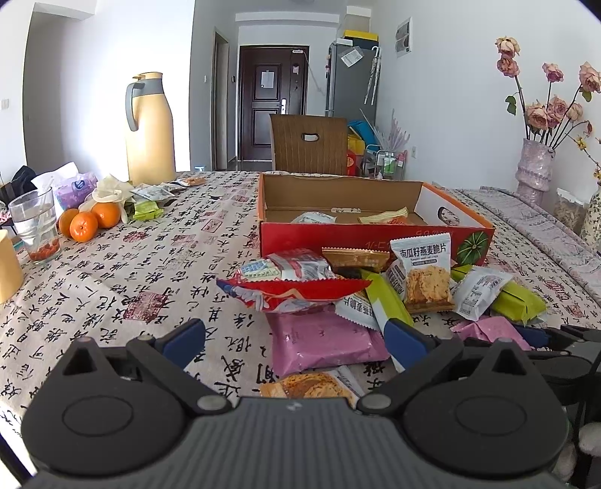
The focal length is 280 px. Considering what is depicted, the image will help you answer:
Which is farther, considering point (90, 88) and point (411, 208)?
point (90, 88)

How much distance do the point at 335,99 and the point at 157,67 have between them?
195.3 cm

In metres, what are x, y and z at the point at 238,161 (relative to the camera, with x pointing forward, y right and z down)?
(4.533, -0.962, -1.528)

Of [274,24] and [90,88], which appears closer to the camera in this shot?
[90,88]

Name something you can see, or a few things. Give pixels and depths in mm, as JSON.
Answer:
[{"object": "red cardboard box", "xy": [376, 235], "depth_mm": 300}, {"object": "red bag", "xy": [293, 290], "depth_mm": 176}, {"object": "yellow thermos jug", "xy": [150, 128], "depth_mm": 584}, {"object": "wooden chair", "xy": [308, 145], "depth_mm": 1254}]

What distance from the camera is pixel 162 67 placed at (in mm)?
2128

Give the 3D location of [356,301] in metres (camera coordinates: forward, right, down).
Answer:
(0.230, 0.052, 0.042)

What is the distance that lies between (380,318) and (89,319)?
0.927ft

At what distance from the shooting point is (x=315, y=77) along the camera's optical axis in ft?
13.139

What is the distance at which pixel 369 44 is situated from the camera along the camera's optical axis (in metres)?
2.453

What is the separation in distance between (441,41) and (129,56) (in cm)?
285.7

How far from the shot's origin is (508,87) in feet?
2.507

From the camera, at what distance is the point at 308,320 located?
0.228m

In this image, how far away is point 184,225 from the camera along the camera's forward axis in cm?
43.5

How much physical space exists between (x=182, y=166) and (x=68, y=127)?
5.585 ft

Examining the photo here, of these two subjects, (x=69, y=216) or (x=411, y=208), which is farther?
(x=411, y=208)

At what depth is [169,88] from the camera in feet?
7.382

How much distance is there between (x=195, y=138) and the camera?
2.717 metres
